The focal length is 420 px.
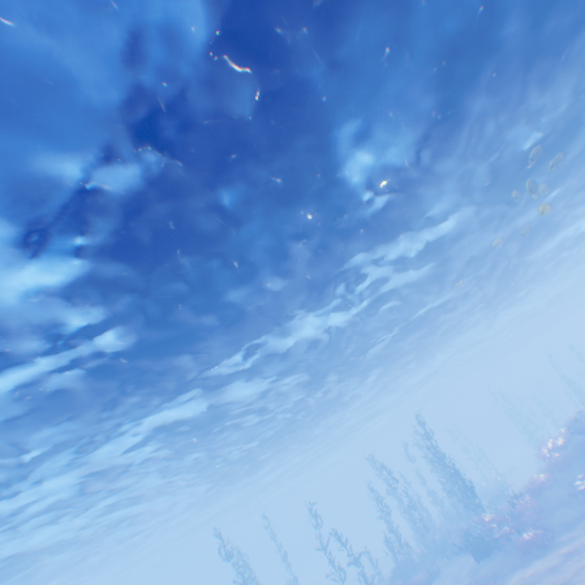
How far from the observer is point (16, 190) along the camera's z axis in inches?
288

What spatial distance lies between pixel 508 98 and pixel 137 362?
518 inches

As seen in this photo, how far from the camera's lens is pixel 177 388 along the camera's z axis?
1614 cm

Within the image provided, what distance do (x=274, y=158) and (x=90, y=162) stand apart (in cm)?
351

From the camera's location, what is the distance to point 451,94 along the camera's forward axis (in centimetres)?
1022

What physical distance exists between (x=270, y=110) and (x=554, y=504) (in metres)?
22.1

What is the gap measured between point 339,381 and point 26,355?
19.7 m

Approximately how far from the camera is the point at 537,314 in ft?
159

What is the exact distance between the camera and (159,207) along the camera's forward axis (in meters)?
8.89

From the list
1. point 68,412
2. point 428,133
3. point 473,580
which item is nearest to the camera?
point 428,133

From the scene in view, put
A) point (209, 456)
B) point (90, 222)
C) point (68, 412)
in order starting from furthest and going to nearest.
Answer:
point (209, 456) > point (68, 412) > point (90, 222)

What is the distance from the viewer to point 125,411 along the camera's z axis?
611 inches

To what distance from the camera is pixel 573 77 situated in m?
12.1

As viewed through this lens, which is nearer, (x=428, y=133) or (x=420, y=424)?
(x=428, y=133)

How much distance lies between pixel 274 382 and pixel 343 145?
1384cm

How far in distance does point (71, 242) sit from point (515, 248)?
71.4 ft

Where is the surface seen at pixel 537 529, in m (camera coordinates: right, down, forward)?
(11.45, 11.09, 17.54)

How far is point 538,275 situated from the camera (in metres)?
31.0

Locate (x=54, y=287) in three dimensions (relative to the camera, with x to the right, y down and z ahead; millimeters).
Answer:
(-4924, -47, 9270)

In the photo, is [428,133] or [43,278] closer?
[43,278]

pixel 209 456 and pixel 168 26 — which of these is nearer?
pixel 168 26

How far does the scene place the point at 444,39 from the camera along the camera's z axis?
348 inches

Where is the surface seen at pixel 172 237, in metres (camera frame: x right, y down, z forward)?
(-2.61, -1.16, 9.71)
